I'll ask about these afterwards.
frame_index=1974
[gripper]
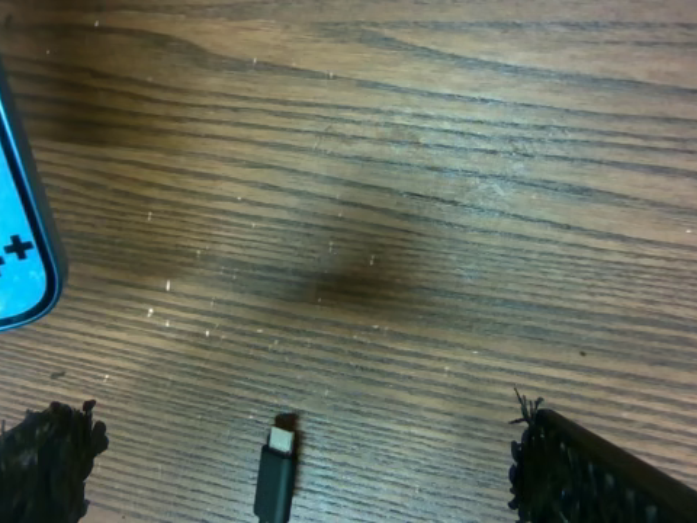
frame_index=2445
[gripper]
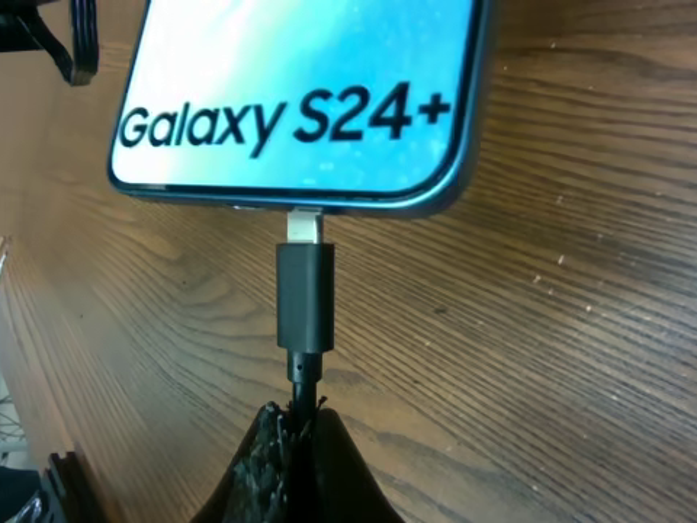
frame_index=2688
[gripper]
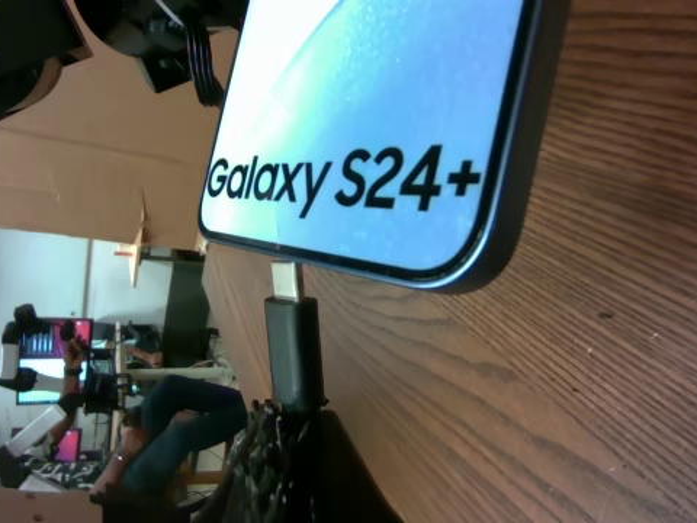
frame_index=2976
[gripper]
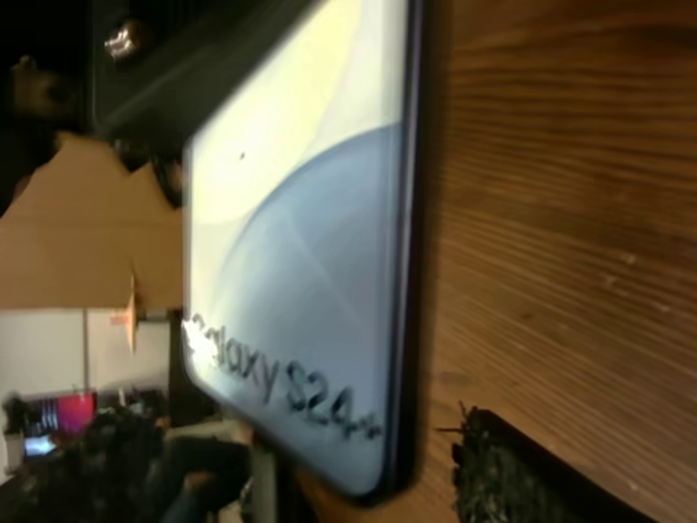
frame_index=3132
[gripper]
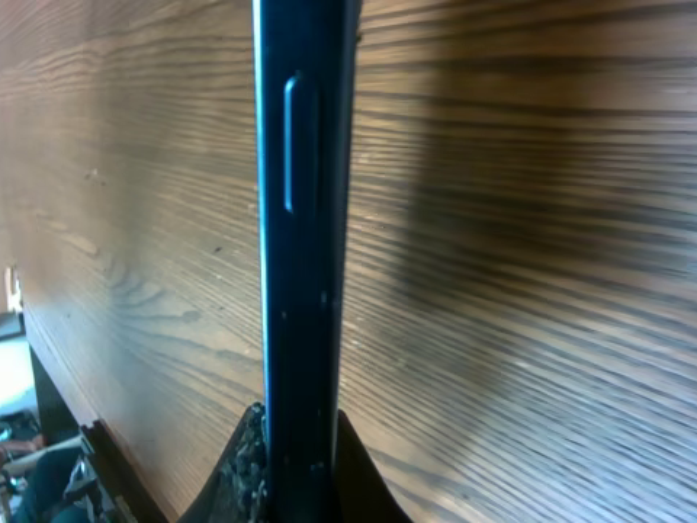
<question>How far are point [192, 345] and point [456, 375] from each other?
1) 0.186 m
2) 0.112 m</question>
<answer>1)</answer>
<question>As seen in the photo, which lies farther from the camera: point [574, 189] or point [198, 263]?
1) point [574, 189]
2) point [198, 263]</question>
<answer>2)</answer>
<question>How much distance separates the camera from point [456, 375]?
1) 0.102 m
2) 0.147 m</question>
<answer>2)</answer>
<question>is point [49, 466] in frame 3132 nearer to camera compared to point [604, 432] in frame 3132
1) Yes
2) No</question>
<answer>2)</answer>
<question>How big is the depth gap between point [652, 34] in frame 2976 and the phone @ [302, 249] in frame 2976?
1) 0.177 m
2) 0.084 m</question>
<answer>2)</answer>
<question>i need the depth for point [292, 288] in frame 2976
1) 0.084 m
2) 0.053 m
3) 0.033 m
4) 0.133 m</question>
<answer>1)</answer>
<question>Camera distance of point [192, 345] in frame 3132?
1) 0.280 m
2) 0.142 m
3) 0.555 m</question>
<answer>1)</answer>
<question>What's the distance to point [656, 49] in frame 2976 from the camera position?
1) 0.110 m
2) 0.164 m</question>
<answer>2)</answer>
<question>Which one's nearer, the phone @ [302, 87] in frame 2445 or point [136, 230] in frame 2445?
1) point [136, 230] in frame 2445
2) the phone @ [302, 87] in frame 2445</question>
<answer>2)</answer>
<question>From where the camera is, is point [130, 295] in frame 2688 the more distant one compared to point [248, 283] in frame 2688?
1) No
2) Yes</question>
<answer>2)</answer>
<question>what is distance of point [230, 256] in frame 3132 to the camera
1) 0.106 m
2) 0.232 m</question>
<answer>2)</answer>
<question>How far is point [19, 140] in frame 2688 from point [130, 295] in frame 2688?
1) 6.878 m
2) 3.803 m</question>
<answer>2)</answer>
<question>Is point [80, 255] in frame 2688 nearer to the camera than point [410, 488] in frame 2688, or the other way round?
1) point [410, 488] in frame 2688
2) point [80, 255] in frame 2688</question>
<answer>1)</answer>
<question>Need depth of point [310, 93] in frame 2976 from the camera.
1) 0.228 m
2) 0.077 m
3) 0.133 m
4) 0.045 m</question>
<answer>2)</answer>
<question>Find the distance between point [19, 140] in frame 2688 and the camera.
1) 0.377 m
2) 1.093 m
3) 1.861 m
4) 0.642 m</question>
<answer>4)</answer>
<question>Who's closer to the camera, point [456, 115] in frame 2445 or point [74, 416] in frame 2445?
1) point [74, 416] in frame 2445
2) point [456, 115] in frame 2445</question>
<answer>2)</answer>
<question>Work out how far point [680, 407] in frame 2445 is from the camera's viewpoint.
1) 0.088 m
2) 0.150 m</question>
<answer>2)</answer>
